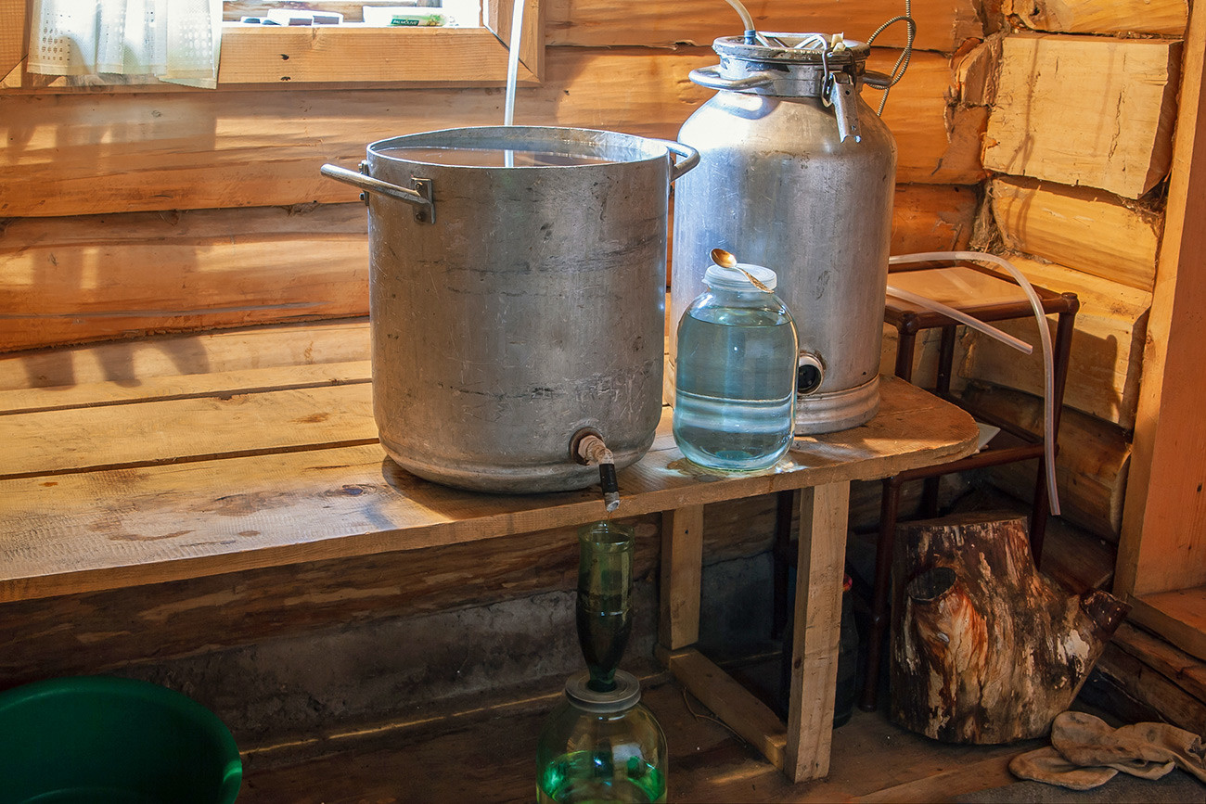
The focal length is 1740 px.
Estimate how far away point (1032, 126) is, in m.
2.99
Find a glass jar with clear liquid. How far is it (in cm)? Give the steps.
Position in the image: (737, 373)
Edges: (730, 469), (742, 264)
Size in the image = √((742 - 730)² + (469 - 264)²) = 205 px
Real size ≈ 26.2 cm
Distance = focal length · real size / size in the image = 1740 · 26.2 / 205 = 222.4 cm
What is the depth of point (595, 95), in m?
2.76
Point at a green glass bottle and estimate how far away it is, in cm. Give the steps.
Position in the image: (604, 598)
Edges: (601, 691), (607, 522)
Size in the image = √((607 - 601)² + (691 - 522)²) = 169 px
Real size ≈ 22.8 cm
Distance = focal length · real size / size in the image = 1740 · 22.8 / 169 = 234.7 cm
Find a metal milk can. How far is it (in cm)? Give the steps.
Position in the image: (795, 204)
Edges: (766, 34), (839, 428)
Size in the image = √((839 - 766)² + (428 - 34)²) = 401 px
Real size ≈ 52.1 cm
Distance = focal length · real size / size in the image = 1740 · 52.1 / 401 = 226.1 cm
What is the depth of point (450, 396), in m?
2.07
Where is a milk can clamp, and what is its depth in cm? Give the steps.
Position in the image: (840, 93)
Edges: (828, 43), (855, 141)
Size in the image = √((855 - 828)² + (141 - 43)²) = 102 px
Real size ≈ 13.0 cm
Distance = focal length · real size / size in the image = 1740 · 13.0 / 102 = 221.8 cm
